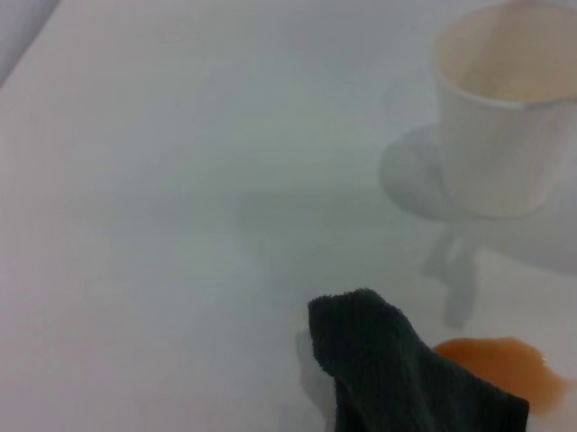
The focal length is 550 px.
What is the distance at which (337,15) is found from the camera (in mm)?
406

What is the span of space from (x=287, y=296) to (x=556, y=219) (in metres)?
0.136

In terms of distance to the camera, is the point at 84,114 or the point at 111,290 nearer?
the point at 111,290

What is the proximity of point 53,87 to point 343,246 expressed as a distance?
0.846ft

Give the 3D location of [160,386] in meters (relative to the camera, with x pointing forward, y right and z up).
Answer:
(0.247, -0.054, -0.075)

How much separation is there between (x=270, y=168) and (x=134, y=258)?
9.2 centimetres

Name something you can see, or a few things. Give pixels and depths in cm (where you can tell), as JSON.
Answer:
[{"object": "rag", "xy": [406, 373]}, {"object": "puddle", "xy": [505, 369], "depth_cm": 22.8}, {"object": "white cup", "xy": [509, 108], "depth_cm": 20.8}]

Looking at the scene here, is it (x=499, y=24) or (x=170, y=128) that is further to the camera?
(x=170, y=128)

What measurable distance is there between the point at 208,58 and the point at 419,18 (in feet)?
0.497

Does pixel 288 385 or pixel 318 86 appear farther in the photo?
pixel 318 86

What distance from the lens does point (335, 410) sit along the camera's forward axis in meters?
0.228

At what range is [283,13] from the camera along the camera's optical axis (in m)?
0.418

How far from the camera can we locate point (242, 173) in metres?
0.321

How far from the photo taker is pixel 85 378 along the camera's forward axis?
25.6 centimetres

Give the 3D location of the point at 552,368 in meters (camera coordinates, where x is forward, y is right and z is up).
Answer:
(0.226, 0.110, -0.061)

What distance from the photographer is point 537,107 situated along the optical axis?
20.7 cm

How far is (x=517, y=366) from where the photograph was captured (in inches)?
8.98

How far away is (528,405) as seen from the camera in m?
0.206
